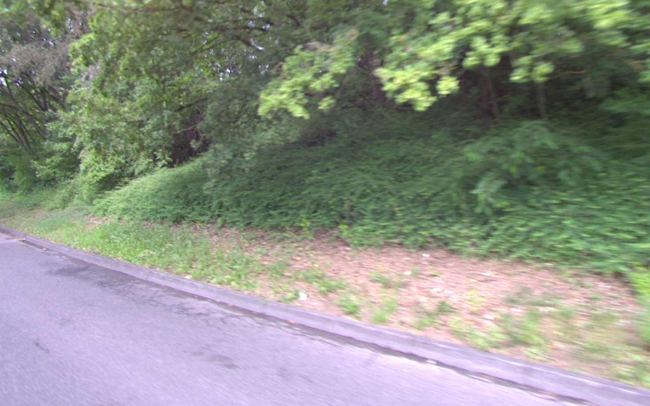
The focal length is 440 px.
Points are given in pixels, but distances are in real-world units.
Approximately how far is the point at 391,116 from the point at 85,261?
725 centimetres

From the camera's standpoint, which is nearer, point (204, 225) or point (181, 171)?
point (204, 225)

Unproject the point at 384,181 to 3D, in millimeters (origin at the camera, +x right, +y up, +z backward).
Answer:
(962, 346, -7129)

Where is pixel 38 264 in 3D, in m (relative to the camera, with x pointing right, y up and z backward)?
(-5.83, -1.22, -8.99)

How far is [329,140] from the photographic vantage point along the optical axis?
1040 centimetres

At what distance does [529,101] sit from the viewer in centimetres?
749

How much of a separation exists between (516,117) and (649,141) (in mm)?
2755

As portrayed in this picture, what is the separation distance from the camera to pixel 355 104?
845 centimetres

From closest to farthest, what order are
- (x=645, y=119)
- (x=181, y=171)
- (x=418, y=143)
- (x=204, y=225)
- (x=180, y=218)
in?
(x=645, y=119)
(x=418, y=143)
(x=204, y=225)
(x=180, y=218)
(x=181, y=171)

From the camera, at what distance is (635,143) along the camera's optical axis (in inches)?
202

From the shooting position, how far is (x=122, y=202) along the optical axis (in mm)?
12081

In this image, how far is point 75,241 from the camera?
412 inches

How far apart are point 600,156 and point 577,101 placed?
3.90 meters

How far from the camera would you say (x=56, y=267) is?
8730 millimetres

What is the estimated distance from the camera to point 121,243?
938 centimetres

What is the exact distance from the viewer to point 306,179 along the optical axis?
26.7 feet

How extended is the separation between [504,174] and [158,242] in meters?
6.64

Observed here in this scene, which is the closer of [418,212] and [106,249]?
[418,212]

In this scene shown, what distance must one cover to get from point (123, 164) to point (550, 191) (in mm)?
12295

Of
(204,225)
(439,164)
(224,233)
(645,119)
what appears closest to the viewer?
(645,119)

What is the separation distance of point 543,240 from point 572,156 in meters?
1.31

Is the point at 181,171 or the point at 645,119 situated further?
the point at 181,171

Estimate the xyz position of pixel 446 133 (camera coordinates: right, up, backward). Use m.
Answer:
(2.31, 1.29, -8.28)
